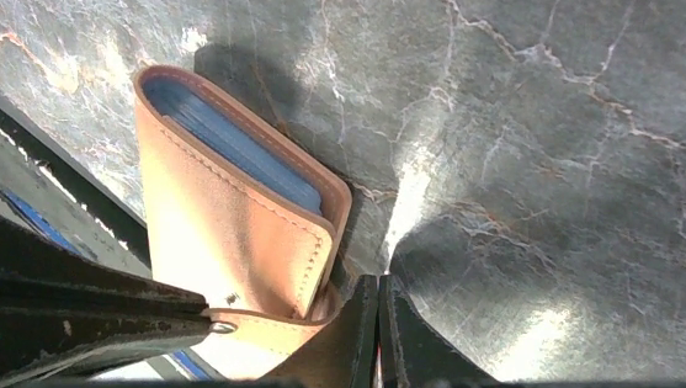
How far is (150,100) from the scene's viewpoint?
0.15 metres

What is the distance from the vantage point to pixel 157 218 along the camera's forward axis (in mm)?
171

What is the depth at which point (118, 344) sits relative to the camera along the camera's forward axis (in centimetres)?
11.6

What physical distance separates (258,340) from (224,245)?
30mm

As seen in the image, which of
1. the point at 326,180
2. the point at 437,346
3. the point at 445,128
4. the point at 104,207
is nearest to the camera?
the point at 437,346

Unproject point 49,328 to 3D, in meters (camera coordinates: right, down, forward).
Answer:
(-0.054, 0.025, 0.101)

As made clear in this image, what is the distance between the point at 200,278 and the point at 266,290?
1.11 inches

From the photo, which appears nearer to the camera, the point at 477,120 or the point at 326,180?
the point at 477,120

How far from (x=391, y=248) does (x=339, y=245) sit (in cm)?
2.1

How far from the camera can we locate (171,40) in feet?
0.54

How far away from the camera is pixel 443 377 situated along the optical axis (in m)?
0.08

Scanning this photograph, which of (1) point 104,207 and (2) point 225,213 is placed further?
(1) point 104,207

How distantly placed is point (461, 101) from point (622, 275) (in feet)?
0.16

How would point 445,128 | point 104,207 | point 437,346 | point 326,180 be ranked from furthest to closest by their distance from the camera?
point 104,207, point 326,180, point 445,128, point 437,346

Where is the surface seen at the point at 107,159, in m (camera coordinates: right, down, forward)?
(-0.102, -0.015, 0.240)

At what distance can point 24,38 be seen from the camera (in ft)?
0.76

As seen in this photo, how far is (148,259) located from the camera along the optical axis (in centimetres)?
27.3

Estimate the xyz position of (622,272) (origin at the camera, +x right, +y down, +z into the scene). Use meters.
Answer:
(0.056, 0.016, 0.102)

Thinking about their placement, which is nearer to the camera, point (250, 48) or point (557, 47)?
point (557, 47)

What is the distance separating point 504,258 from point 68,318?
92 mm

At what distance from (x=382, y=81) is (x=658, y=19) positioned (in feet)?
0.19

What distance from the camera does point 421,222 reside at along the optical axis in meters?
0.13

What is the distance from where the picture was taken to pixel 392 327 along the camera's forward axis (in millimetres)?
100
